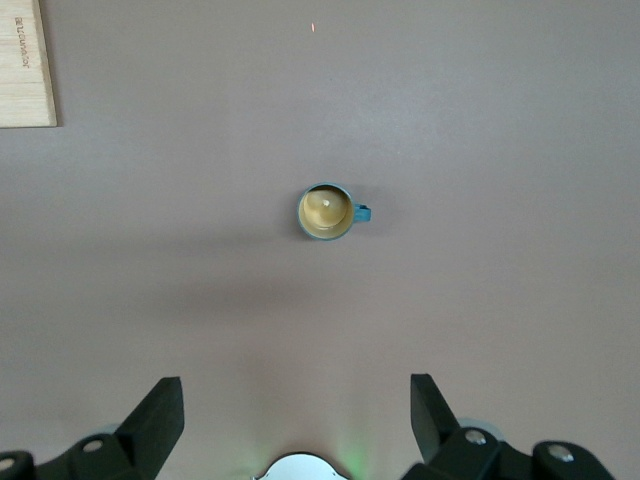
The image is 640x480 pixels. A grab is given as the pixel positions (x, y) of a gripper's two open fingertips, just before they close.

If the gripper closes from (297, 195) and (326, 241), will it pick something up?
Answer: Yes

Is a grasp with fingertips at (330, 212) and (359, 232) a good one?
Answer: Yes

